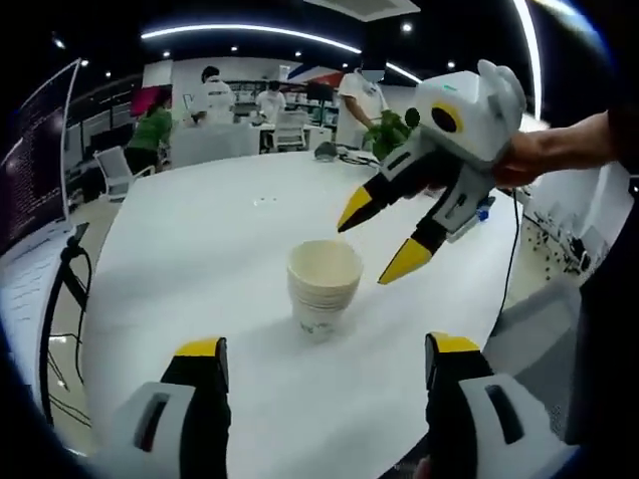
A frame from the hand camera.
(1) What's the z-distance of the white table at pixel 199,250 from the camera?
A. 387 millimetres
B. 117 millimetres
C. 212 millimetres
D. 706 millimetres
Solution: A
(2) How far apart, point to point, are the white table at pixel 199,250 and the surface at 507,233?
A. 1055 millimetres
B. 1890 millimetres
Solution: A
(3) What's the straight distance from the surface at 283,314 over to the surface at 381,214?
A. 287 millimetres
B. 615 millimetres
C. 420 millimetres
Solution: C
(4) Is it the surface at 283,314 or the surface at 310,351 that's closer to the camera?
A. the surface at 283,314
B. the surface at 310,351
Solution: B
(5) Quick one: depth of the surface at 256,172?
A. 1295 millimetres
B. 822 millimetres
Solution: B
